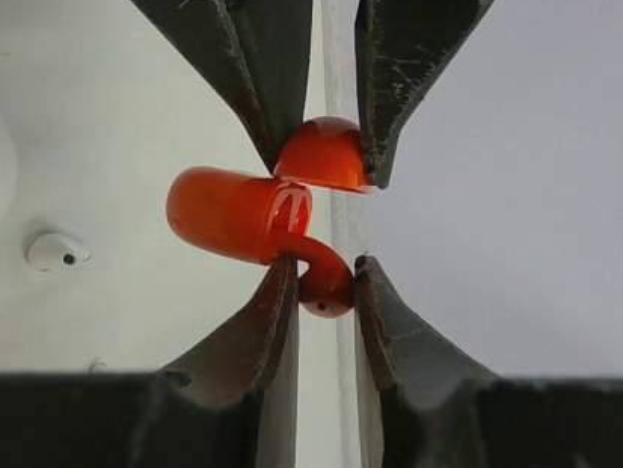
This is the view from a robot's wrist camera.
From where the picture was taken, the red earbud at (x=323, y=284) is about 13.6 cm away.
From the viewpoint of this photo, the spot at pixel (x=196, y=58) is 11.3 cm away.
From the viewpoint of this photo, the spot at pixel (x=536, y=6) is 47.1 cm away.
